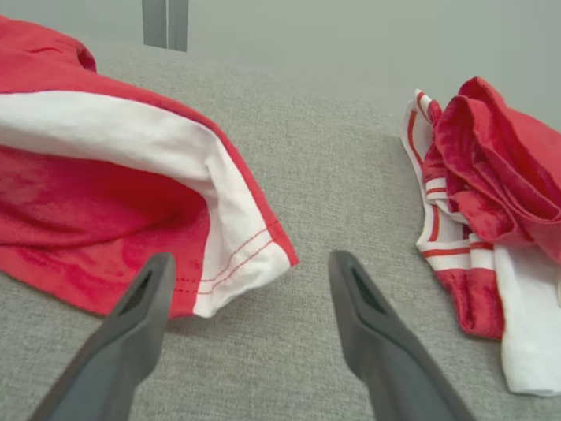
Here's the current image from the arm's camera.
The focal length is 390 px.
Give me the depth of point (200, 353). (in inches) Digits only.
5.6

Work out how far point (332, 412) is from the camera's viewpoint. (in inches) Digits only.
5.5

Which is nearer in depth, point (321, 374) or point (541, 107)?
point (321, 374)

